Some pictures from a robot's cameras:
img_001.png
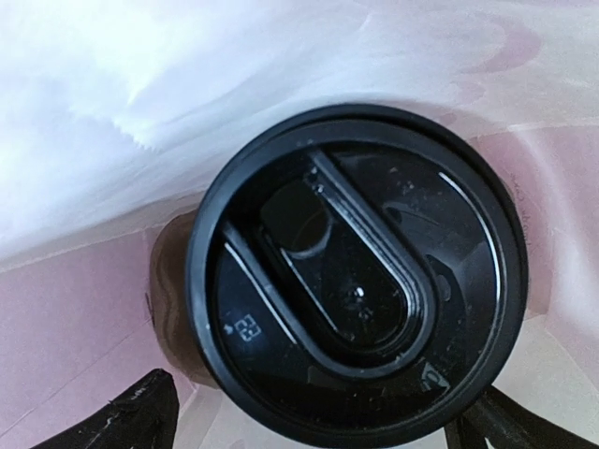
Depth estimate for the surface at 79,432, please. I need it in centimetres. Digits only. 5.0
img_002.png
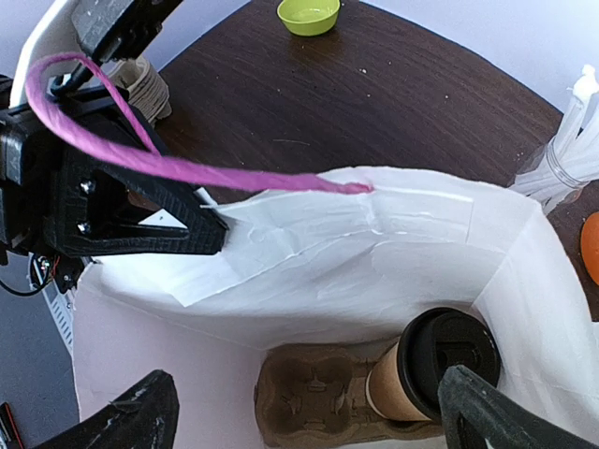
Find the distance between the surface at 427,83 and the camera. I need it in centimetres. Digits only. 44.5
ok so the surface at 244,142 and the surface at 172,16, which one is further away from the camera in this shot surface at 172,16
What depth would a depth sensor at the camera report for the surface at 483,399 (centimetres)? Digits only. 6.7
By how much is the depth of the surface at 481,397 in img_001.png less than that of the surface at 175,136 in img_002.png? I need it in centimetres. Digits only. 42.0
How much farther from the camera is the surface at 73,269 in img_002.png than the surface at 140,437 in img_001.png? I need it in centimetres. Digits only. 36.6
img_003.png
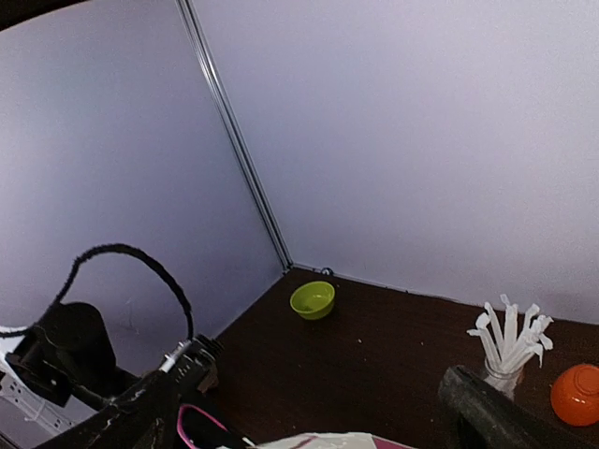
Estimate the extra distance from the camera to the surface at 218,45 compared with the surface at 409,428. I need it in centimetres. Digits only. 30.6
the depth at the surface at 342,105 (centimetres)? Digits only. 61.9
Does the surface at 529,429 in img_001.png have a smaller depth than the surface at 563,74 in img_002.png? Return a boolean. True
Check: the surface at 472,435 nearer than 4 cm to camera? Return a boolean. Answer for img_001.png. False
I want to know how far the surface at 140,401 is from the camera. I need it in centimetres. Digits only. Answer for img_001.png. 6.9
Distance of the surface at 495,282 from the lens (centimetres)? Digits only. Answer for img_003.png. 57.9
